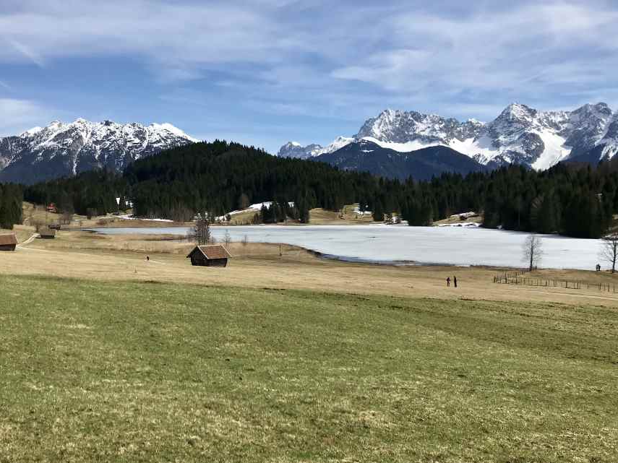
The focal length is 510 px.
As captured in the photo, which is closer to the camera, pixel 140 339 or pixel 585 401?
pixel 585 401

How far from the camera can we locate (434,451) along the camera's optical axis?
15429mm

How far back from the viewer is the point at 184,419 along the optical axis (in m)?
16.2

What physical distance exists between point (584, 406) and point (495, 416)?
5.24 m

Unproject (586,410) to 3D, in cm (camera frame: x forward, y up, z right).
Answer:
(2113, -734, 1133)

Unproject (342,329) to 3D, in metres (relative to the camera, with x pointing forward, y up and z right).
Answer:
(35.10, -6.80, 2.28)

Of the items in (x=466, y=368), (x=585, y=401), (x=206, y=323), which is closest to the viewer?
(x=585, y=401)

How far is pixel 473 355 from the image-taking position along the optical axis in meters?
30.7

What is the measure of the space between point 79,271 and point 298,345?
127 feet

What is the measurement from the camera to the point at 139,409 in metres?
16.7

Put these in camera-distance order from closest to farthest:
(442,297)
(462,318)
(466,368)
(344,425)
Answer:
1. (344,425)
2. (466,368)
3. (462,318)
4. (442,297)

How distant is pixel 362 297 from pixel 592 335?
67.7 ft

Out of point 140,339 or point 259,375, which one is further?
point 140,339

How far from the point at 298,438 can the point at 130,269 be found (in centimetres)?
5813

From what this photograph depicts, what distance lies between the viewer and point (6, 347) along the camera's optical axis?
74.6 feet

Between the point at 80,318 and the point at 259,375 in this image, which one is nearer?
the point at 259,375

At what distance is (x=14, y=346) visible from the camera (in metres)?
23.0

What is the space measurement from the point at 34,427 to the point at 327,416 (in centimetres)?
930

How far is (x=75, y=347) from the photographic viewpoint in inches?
943

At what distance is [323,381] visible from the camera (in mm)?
22330

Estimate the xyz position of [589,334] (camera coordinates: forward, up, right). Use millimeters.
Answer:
(40515, -8117, 21954)

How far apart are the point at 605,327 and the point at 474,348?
1845 centimetres

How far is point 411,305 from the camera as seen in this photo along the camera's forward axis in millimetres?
49251
